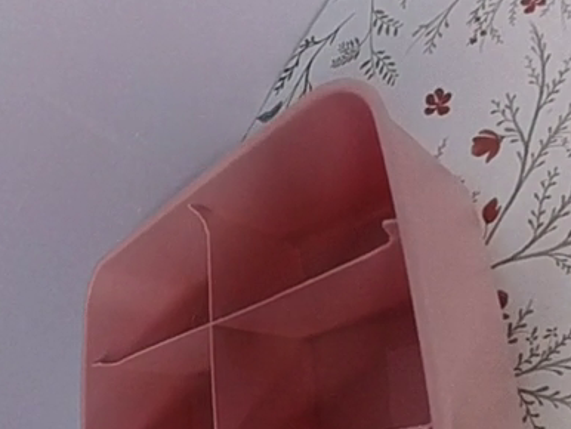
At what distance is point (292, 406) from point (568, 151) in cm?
17.3

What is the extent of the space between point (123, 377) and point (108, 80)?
0.187m

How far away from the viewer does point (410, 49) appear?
0.272 metres

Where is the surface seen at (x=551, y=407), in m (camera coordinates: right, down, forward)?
(0.103, 0.073, 0.166)

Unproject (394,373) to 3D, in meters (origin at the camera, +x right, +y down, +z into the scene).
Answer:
(0.050, 0.072, 0.219)

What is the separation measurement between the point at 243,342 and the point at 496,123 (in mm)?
156

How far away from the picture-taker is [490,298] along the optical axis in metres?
0.183

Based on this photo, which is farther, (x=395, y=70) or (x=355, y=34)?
(x=355, y=34)

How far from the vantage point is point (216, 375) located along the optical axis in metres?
0.211

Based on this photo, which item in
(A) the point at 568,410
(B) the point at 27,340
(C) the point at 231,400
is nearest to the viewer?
(A) the point at 568,410

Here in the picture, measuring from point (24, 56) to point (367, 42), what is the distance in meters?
0.212

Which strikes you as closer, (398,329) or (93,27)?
(398,329)

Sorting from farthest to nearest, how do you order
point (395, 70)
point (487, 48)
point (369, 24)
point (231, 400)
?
1. point (369, 24)
2. point (395, 70)
3. point (487, 48)
4. point (231, 400)

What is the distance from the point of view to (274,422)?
22.3cm

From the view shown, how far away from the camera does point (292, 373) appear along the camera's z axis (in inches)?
9.53

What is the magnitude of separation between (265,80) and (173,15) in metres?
0.085

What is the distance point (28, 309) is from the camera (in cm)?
35.6

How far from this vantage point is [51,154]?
0.309 m

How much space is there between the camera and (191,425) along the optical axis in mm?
288

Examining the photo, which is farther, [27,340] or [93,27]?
[27,340]

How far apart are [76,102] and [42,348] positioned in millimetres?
211

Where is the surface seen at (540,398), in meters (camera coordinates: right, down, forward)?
(0.100, 0.070, 0.170)

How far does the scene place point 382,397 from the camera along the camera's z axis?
0.220 m
